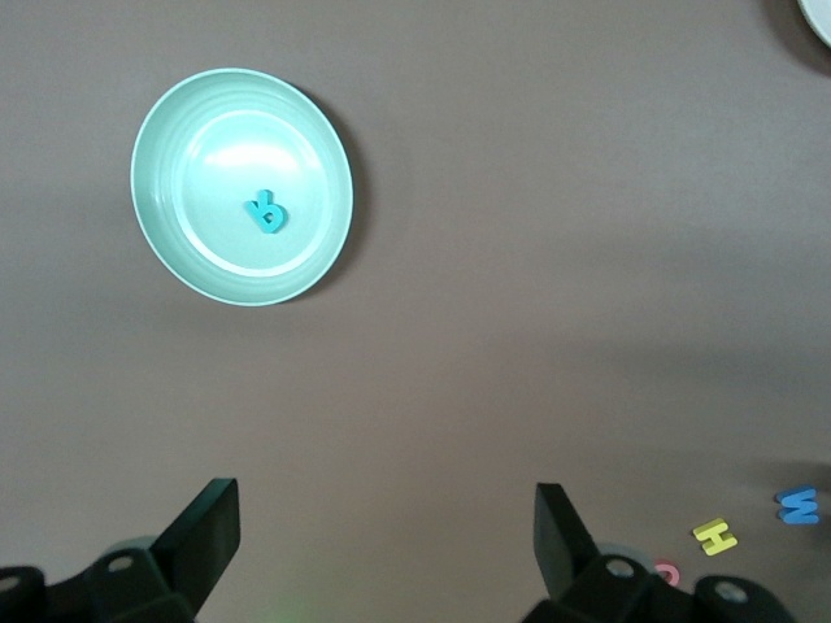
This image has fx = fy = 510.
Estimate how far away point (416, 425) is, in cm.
50.2
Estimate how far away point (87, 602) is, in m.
0.10
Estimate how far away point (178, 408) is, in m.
0.52
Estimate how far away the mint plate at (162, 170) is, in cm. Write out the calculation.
Physical span ≈ 19.8 cm
Opposite edges: (242, 69), (242, 305)
Span in pixels = 305 − 69 = 236 px
Distance from the camera = focal length × physical span ÷ span in pixels = 510 × 19.8 ÷ 236 = 42.8 cm
